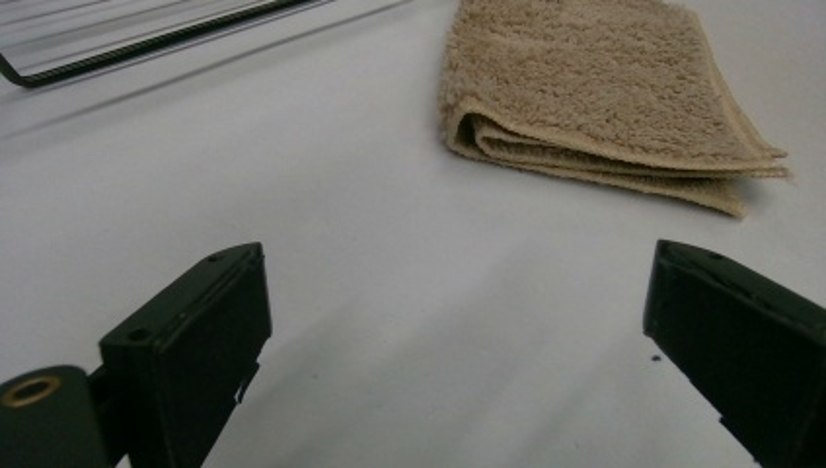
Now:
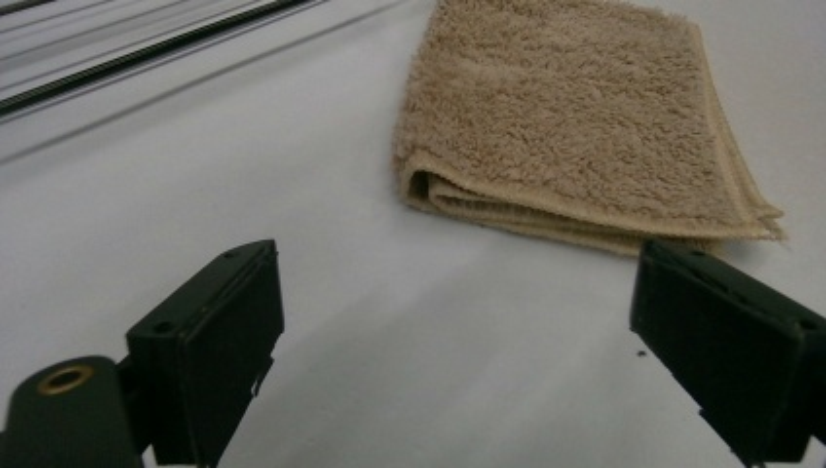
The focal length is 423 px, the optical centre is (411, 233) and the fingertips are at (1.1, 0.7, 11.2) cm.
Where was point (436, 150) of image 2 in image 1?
[483, 96]
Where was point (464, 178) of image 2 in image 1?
[508, 121]
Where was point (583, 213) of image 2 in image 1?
[613, 152]
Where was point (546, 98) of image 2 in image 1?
[570, 63]
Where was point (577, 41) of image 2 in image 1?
[592, 22]
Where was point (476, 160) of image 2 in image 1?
[516, 109]
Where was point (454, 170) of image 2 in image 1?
[499, 114]
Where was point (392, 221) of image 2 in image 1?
[439, 167]
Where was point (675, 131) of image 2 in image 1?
[685, 92]
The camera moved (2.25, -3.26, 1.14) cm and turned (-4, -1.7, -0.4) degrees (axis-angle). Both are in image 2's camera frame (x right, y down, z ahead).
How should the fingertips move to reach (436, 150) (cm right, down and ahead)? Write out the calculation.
In image 1: (483, 96)
Lens distortion: small
Corrected for the turn = (483, 96) rotated by (4, 1.7, 0.4) degrees = (499, 62)
Disparity in y = 62 − 150 = -88 px
Pixels from centre = 62 − 233 = -171 px
Depth = (focal length × move down − pixels from centre × move ahead) / disparity = (423 × (-3.26) − (-171) × 1.14) / (-88) = (-1378.98 − (-194.94)) / (-88) = -1184.04 / (-88) = 13.5 cm
Right of the camera = (x − centre x) × depth / focal length = (436 − 411) × 13.5 / 423 = 0.8 cm
Down from the camera = (y − centre y) × depth / focal length = (150 − 233) × 13.5 / 423 = -2.6 cm
Offset = (right, down, depth) − fingertips = (0.8, -2.6, 13.5) − (1.1, 0.7, 11.2) = (-0.3, -3.3, 2.3) cm
Between the fingers? no
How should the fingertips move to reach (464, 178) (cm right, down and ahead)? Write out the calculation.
In image 1: (508, 121)
Lens distortion: small
Corrected for the turn = (508, 121) rotated by (4, 1.7, 0.4) degrees = (524, 89)
Disparity in y = 89 − 178 = -89 px
Pixels from centre = 89 − 233 = -144 px
Depth = (focal length × move down − pixels from centre × move ahead) / disparity = (423 × (-3.26) − (-144) × 1.14) / (-89) = (-1378.98 − (-164.16)) / (-89) = -1214.82 / (-89) = 13.6 cm
Right of the camera = (x − centre x) × depth / focal length = (464 − 411) × 13.6 / 423 = 1.7 cm
Down from the camera = (y − centre y) × depth / focal length = (178 − 233) × 13.6 / 423 = -1.8 cm
Offset = (right, down, depth) − fingertips = (1.7, -1.8, 13.6) − (1.1, 0.7, 11.2) = (0.6, -2.5, 2.4) cm
Between the fingers? no
